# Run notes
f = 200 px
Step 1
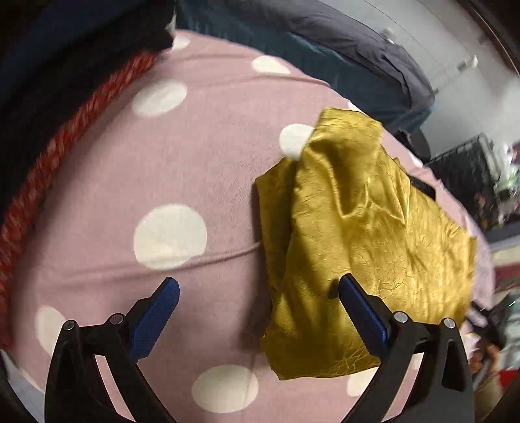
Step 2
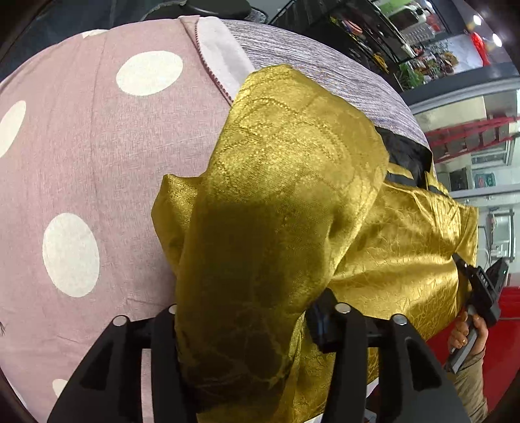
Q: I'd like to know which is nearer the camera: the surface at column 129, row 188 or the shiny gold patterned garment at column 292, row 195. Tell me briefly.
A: The closer one is the shiny gold patterned garment at column 292, row 195.
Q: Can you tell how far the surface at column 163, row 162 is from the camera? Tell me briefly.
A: Roughly 14.3 centimetres.
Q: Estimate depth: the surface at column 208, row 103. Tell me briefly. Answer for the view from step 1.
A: About 24.9 centimetres from the camera.
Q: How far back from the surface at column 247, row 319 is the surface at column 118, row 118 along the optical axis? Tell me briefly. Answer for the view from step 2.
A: My estimate is 6.5 centimetres.
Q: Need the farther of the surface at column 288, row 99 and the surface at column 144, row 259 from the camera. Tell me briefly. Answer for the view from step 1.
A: The surface at column 288, row 99 is the more distant one.
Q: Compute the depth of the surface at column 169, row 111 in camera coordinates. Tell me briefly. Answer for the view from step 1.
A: It's roughly 23.1 centimetres from the lens.
